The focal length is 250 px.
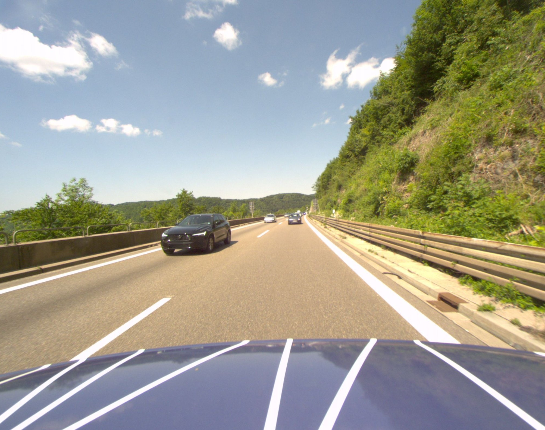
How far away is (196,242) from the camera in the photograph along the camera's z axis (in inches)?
384

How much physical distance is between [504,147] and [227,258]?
9748 millimetres

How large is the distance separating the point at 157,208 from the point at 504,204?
34953 mm

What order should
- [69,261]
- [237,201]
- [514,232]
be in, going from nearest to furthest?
[514,232]
[69,261]
[237,201]

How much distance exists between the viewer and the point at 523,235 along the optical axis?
5189mm

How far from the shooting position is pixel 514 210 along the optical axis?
557 cm

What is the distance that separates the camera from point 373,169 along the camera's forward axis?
18.7 m

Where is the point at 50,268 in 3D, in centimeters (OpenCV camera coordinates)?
(-701, 170, 841)

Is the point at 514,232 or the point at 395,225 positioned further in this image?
the point at 395,225

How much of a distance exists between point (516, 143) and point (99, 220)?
22238mm

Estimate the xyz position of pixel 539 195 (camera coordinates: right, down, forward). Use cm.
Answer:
(665, -48, 566)

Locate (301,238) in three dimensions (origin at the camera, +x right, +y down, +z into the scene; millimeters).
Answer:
(1927, 1482, 15721)

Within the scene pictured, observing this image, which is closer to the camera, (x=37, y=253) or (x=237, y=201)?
(x=37, y=253)

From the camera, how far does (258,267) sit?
298 inches

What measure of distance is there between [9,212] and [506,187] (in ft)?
86.0

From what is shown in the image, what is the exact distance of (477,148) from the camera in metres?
8.08

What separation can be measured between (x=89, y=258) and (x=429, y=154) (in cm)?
1537

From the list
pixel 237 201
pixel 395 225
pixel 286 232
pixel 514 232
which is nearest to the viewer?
pixel 514 232

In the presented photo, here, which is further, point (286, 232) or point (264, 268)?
point (286, 232)

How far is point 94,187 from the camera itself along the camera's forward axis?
91.5 ft

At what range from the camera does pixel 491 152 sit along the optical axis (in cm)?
744

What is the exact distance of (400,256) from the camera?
23.2 feet

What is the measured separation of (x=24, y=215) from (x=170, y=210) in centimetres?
1764
